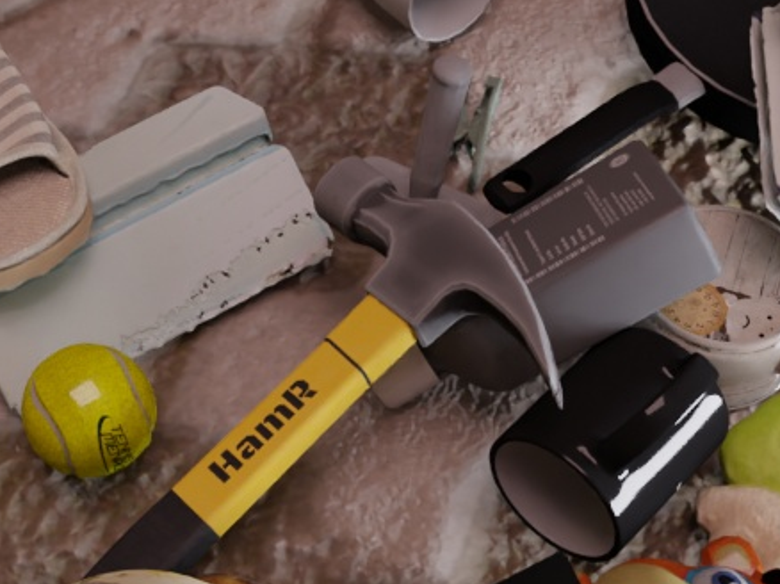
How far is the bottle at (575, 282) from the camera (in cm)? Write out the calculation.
Edge pixels: (396, 394), (689, 206)
Actual size: about 17.3 cm
Size in the image = sqrt((689 - 396)^2 + (394 - 206)^2) = 348 px
Focal length: about 1630 px
Distance from the camera = focal length * actual size / size in the image = 1630 * 17.3 / 348 = 81.0 cm
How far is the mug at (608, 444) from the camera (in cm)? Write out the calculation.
Edge pixels: (526, 528), (700, 354)
Actual size: about 11.6 cm
Size in the image = sqrt((700 - 526)^2 + (528 - 354)^2) = 246 px
Distance from the camera = focal length * actual size / size in the image = 1630 * 11.6 / 246 = 76.9 cm
